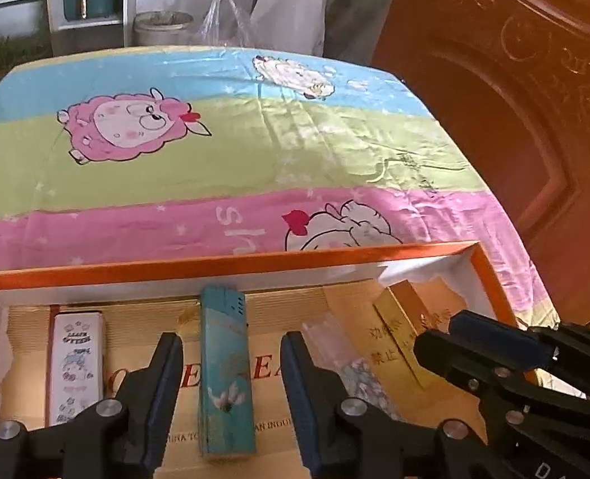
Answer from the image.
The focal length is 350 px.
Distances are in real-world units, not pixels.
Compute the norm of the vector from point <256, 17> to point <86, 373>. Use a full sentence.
The vector from point <256, 17> to point <86, 373> has a length of 1.425 meters.
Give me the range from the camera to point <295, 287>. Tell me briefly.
The camera sees point <295, 287> at a depth of 0.189 meters.
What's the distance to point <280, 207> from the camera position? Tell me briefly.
The distance from the camera to point <280, 207> is 0.229 meters.
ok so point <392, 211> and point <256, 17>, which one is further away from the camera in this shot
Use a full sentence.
When point <392, 211> and point <256, 17> are compared by camera distance, the farther is point <256, 17>.
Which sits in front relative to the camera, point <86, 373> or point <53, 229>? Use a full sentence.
Of point <86, 373> and point <53, 229>, the one in front from the camera's view is point <86, 373>.
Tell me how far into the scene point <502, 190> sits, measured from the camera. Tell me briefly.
In camera coordinates, point <502, 190> has a depth of 0.568 meters.
